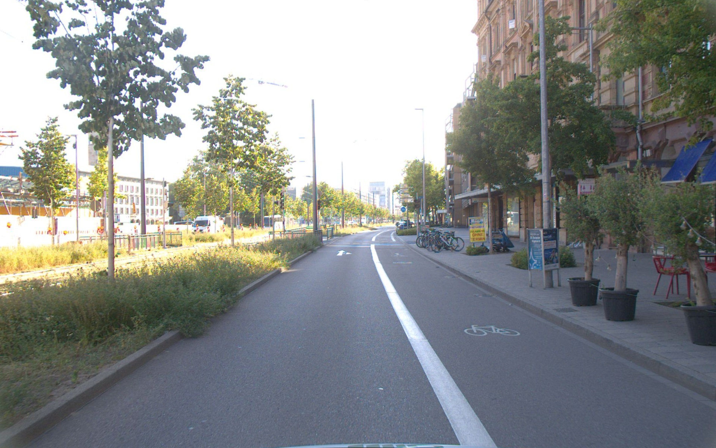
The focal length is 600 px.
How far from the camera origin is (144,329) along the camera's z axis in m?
7.09

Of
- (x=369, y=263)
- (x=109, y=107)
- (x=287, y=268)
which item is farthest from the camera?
(x=369, y=263)

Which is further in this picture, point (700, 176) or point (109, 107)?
point (109, 107)

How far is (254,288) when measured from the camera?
13457 mm

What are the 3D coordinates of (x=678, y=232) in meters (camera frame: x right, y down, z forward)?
(3.84, 0.14, 7.37)

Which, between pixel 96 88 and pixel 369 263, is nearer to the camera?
pixel 96 88

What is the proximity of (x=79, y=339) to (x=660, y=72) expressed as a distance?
10263 millimetres

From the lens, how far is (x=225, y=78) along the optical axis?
18785mm

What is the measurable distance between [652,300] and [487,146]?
1632cm

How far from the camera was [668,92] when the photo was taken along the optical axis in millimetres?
10322

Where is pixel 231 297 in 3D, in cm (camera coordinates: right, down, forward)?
(-225, 126, 1027)

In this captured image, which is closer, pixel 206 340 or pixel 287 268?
pixel 206 340

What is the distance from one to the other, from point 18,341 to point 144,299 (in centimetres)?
151

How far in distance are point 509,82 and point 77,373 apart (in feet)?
50.5

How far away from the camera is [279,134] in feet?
96.1

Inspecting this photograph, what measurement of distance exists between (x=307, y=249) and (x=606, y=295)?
66.5ft

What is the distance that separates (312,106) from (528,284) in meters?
31.3

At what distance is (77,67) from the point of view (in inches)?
352

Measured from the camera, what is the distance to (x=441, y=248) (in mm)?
30249

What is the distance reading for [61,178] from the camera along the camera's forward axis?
2859cm

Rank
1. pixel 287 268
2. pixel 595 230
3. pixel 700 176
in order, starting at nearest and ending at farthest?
pixel 700 176
pixel 595 230
pixel 287 268

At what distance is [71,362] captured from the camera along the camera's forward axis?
622cm

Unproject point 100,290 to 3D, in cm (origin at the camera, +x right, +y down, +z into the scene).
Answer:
(-320, 82, 732)
